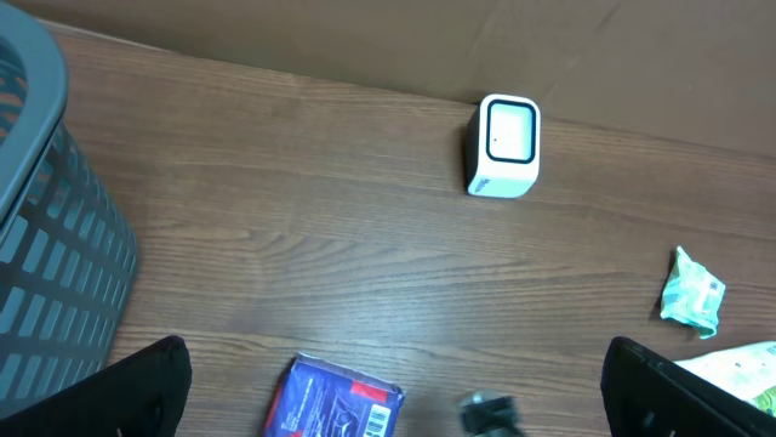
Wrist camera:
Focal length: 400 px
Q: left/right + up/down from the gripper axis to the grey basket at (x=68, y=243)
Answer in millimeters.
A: left 236 mm, then down 69 mm
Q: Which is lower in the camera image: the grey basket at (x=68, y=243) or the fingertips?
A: the fingertips
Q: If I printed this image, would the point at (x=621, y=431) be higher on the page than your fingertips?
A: no
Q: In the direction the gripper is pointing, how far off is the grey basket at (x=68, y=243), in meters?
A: approximately 0.18 m
